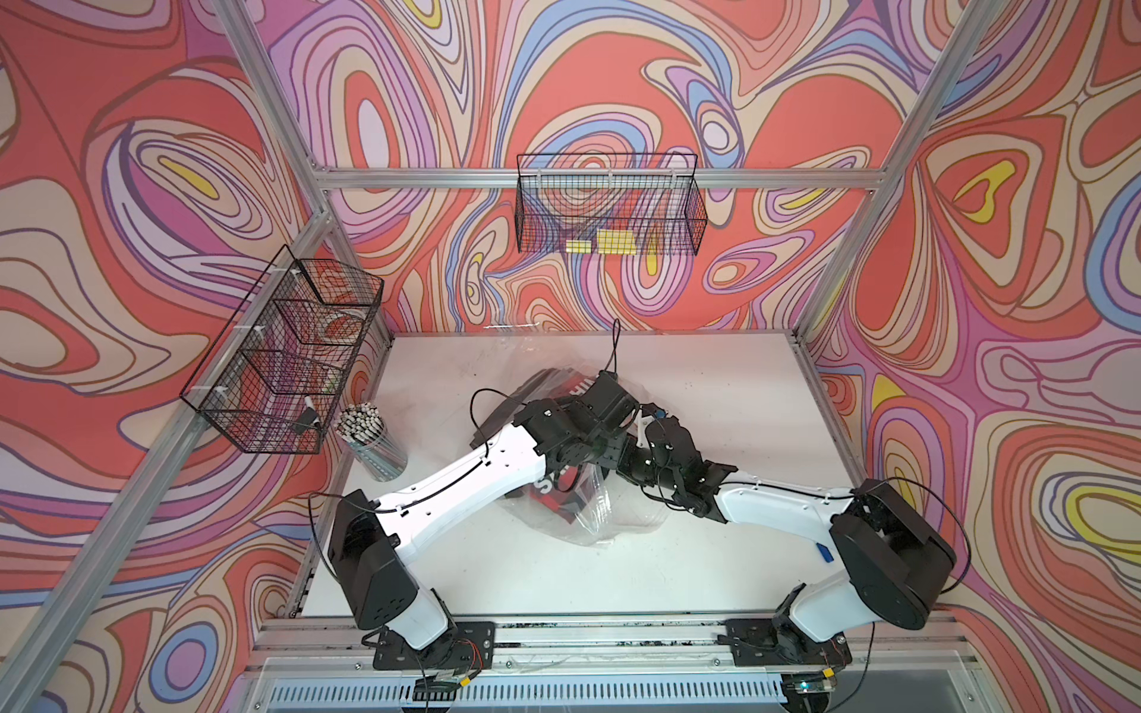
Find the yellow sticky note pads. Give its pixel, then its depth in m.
(608, 243), 0.847 m
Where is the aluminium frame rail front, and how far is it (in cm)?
(570, 665), 73.9 cm
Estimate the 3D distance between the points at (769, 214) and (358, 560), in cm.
104.3
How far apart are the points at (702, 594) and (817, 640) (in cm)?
24.1
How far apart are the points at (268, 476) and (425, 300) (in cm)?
56.5
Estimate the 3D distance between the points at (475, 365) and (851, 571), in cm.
93.2
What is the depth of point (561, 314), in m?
1.229
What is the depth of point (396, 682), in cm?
72.0
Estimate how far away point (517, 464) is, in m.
0.482
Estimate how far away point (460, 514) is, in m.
0.455
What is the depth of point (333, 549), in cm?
46.1
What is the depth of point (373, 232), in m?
1.022
